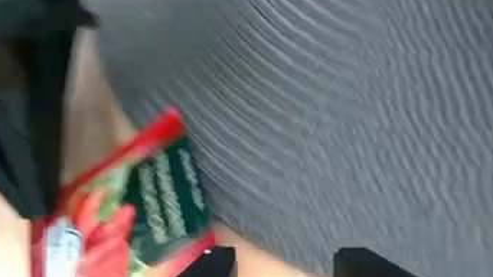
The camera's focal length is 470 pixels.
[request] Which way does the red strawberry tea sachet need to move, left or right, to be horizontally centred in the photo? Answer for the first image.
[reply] right
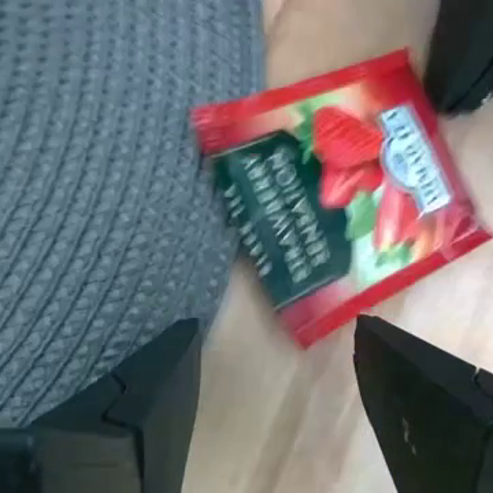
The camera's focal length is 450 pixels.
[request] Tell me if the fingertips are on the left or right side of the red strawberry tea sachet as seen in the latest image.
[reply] left
